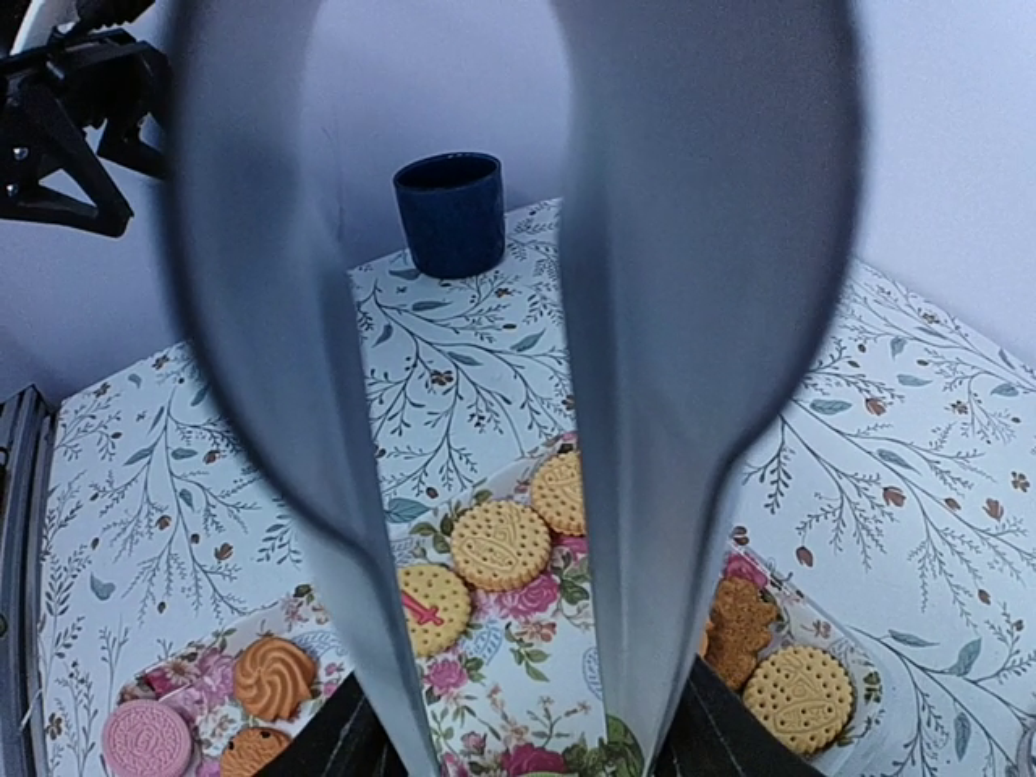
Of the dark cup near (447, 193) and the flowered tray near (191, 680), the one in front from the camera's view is the flowered tray.
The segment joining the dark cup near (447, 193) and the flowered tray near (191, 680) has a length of 0.36m.
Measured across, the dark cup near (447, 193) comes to 0.08m.
